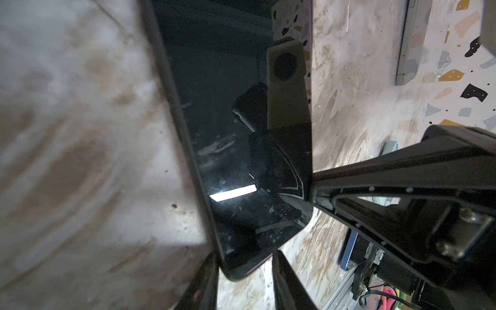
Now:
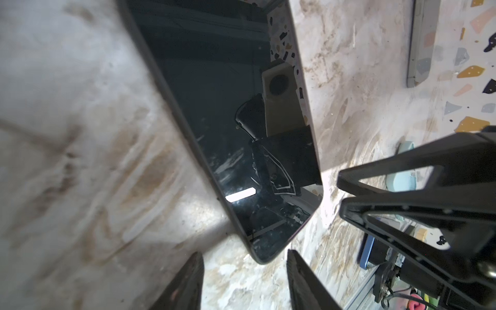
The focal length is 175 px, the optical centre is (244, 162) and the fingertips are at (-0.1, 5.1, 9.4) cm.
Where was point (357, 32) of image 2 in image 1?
[351, 14]
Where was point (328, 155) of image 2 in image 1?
[314, 153]
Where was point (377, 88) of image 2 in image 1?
[367, 82]
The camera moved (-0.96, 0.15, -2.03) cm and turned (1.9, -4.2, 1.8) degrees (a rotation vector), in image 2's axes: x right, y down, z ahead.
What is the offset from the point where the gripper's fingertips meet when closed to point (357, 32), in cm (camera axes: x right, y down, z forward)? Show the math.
Same point in image 1: (351, 14)
Lens distortion: small
With the camera's turn undone = (351, 14) rotated by (-1.9, 4.2, -1.8) degrees = (361, 13)
Parallax in y = 13 - 32 = -19 px
Pixels from centre = 13 - 162 = -149 px
Depth = (focal length * move down - pixels from centre * move ahead) / parallax = (175 * 0.15 - (-149) * (-2.03)) / (-19) = (26.25 - 302.47) / (-19) = -276.22 / (-19) = 14.5 cm
Right of the camera: about 9.4 cm
Down from the camera: about -10.2 cm
Offset = (right, down, depth) - fingertips = (9.4, -10.2, 14.5) - (-0.1, 5.1, 9.4) = (9.5, -15.3, 5.1) cm
Between the fingers? no
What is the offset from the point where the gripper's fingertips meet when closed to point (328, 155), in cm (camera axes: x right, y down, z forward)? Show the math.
Same point in image 1: (314, 153)
Lens distortion: small
With the camera's turn undone = (314, 153) rotated by (-1.9, 4.2, -1.8) degrees = (329, 156)
Parallax in x = 329 - 328 = 1 px, too small to triangulate
Estimated depth: about 15.6 cm
Right of the camera = (x - centre x) * depth / focal length = (328 - 244) * 15.6 / 175 = 7.5 cm
Down from the camera = (y - centre y) * depth / focal length = (155 - 162) * 15.6 / 175 = -0.6 cm
Offset = (right, down, depth) - fingertips = (7.5, -0.6, 15.6) - (-0.1, 5.1, 9.4) = (7.6, -5.7, 6.2) cm
Between the fingers? no
